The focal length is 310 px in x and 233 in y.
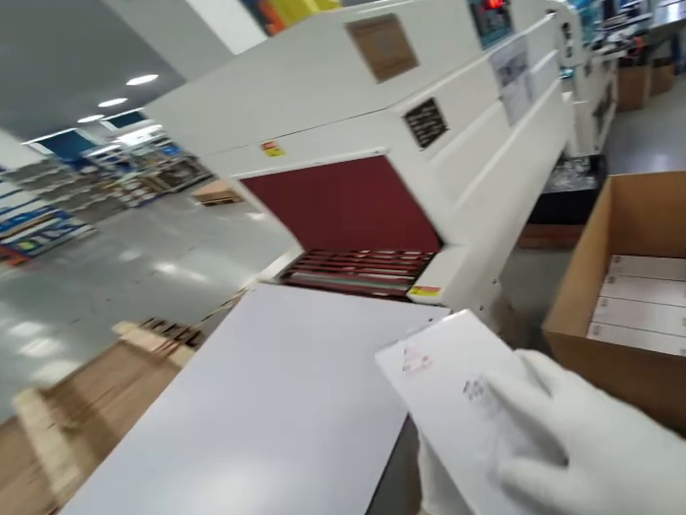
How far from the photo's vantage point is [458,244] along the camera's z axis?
645 mm

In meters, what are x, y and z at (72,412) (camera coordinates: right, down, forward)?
(-1.395, 1.154, 2.432)

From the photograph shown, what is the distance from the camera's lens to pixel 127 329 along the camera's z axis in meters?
2.680

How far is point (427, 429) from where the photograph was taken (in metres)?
0.241

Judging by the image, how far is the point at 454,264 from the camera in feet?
2.118

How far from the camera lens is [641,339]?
1.899ft

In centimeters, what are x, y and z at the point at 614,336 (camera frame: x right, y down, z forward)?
(68.8, 28.3, 62.7)

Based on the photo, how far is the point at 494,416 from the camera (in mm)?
222

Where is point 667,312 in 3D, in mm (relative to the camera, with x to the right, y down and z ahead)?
(824, 198, 574)

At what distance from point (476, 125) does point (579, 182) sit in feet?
3.281

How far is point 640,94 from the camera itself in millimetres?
1902

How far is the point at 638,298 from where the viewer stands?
0.644 m

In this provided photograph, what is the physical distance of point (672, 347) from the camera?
1.709 ft
